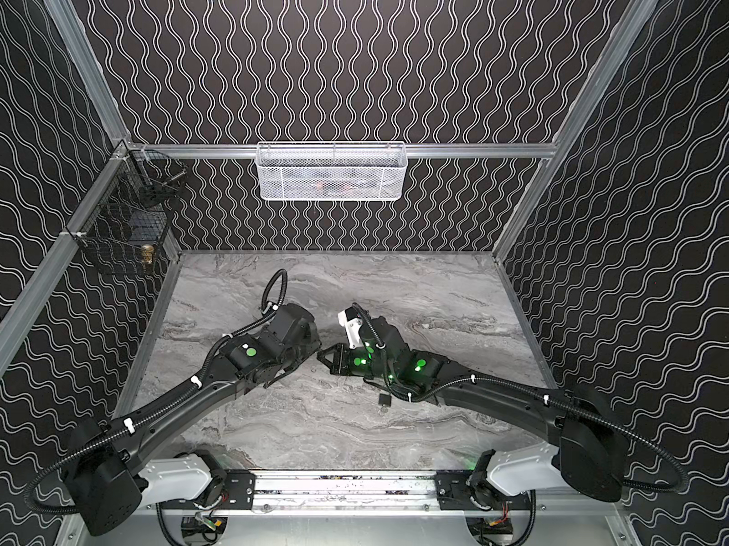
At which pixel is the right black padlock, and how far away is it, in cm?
(385, 403), 87.5 cm
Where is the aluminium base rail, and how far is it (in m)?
(275, 492), 0.769 m
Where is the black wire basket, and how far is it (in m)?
(123, 228), 0.948 m
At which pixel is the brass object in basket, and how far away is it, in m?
(147, 249), 0.826 m
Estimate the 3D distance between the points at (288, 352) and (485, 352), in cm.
64.6
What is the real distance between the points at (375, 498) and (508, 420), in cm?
40.4
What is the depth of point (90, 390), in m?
0.814
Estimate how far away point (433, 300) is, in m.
1.100
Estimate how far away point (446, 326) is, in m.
1.036
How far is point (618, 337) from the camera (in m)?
0.750
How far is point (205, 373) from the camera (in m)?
0.493
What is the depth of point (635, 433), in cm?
39.0
